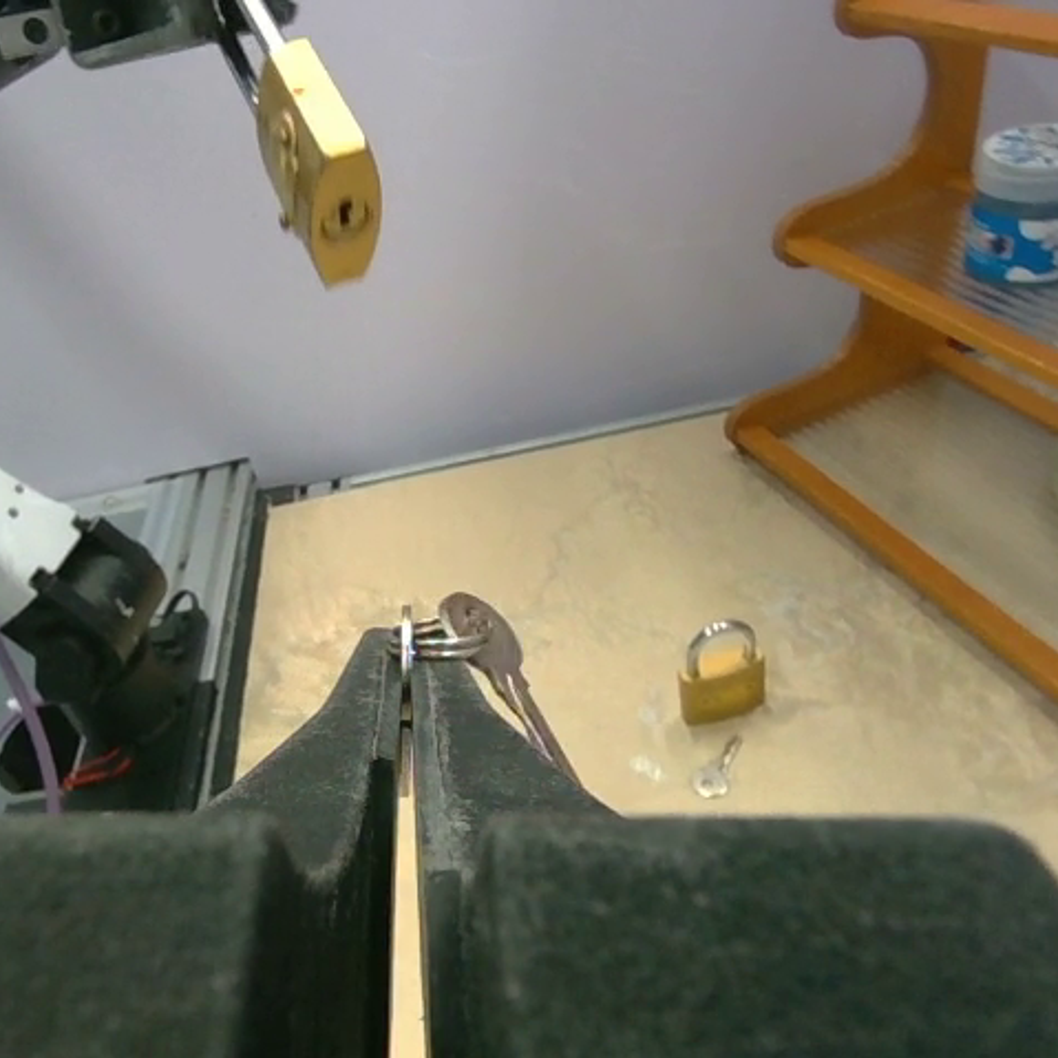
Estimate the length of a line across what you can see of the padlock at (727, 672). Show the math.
Actual size ≈ 4.8 cm
Opposite edges: (681, 672), (765, 672)
Size in pixels = 765 − 681 = 84 px
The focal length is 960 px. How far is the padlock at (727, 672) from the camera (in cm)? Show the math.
Depth = focal length × actual size / size in pixels = 960 × 4.8 / 84 = 54.9 cm
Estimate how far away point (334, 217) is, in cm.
15.3
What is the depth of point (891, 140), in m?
0.704
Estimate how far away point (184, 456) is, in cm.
86.0
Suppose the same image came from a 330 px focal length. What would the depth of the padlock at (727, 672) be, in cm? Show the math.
Depth = focal length × actual size / size in pixels = 330 × 4.8 / 84 = 18.9 cm
